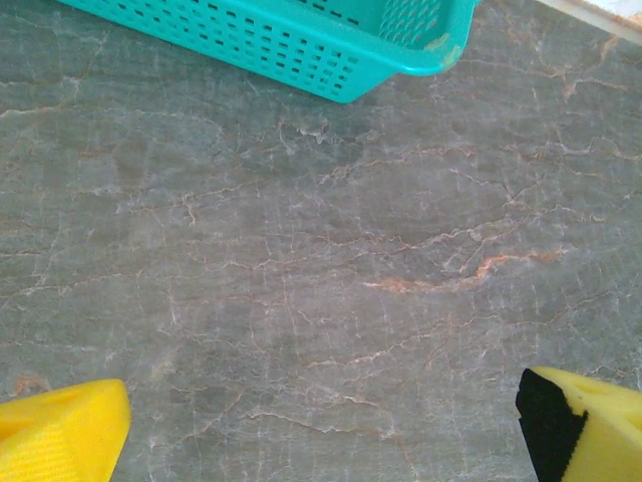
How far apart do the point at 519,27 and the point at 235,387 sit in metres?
0.398

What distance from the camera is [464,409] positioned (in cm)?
28.2

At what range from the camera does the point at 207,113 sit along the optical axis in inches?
11.22

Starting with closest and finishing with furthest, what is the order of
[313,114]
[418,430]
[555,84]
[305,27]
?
1. [305,27]
2. [418,430]
3. [313,114]
4. [555,84]

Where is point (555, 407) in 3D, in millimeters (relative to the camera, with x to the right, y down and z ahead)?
(48, 33, 79)

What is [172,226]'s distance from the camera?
0.867 ft

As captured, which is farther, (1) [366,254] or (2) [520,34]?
(2) [520,34]

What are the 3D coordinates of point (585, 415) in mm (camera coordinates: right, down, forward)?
(48, 31, 70)

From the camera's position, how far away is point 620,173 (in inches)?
14.06

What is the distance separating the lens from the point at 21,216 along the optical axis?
246 mm

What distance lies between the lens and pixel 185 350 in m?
0.251

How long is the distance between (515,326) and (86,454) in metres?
0.301

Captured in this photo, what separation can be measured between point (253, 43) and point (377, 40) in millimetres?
90

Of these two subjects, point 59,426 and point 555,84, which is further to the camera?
point 555,84

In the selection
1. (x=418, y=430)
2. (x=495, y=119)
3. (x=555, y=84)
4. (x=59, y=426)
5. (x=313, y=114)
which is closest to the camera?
(x=59, y=426)

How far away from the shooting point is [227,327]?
0.259 meters

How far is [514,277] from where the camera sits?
31.2 centimetres

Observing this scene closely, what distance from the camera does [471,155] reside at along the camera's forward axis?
1.072ft

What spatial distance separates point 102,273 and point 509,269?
0.296 meters

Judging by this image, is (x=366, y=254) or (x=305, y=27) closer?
(x=305, y=27)

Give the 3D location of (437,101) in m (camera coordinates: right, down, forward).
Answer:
(0.102, -0.117, 0.330)

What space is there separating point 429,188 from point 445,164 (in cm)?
2.7

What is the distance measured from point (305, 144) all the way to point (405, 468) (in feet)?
0.784
